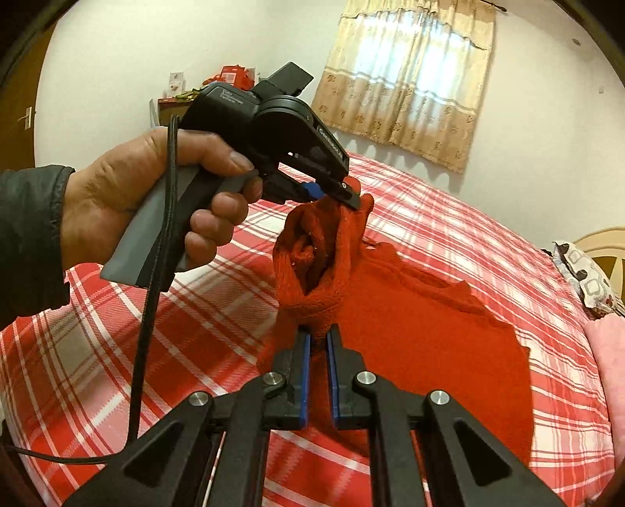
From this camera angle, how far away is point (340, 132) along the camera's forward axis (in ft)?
6.549

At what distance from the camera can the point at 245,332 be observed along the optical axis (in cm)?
18.7

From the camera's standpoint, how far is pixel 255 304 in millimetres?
215

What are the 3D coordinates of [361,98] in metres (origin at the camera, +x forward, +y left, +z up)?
(1.698, -0.407, 1.491)

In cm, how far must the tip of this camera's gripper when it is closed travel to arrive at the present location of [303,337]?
2.6

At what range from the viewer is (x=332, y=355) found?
0.305 feet

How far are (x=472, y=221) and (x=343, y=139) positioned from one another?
1688 millimetres

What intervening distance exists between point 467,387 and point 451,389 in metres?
0.023

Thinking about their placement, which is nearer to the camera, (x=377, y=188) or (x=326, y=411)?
(x=326, y=411)

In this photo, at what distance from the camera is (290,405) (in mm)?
65

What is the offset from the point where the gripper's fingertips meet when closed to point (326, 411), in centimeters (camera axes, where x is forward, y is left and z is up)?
(0.8, -0.7, -5.8)

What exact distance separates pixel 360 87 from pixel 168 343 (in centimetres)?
228.5

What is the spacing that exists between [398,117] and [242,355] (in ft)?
6.821

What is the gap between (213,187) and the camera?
0.135 m

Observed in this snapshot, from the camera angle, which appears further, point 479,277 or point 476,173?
point 476,173

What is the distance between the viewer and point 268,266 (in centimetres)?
26.8

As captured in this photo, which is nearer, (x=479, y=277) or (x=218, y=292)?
(x=218, y=292)

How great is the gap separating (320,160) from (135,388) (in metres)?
0.177

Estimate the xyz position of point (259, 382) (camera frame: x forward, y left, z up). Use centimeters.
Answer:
(7.3, 1.9, -3.8)

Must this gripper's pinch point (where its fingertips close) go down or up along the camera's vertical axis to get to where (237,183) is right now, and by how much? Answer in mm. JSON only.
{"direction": "up", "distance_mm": 92}

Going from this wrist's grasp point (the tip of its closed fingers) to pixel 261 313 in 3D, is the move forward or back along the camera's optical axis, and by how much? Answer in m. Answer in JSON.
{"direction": "forward", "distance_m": 0.080}

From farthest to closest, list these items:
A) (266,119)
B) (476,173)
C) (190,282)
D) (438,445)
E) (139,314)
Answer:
(476,173) > (190,282) > (139,314) > (266,119) > (438,445)

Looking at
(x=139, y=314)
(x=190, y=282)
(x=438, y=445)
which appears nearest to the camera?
(x=438, y=445)

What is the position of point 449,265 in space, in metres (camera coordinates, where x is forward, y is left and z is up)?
(0.377, -0.237, 0.005)

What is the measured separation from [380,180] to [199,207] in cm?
75.7

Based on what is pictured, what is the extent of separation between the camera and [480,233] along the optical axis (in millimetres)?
625

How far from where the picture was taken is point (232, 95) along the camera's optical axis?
11.2 centimetres
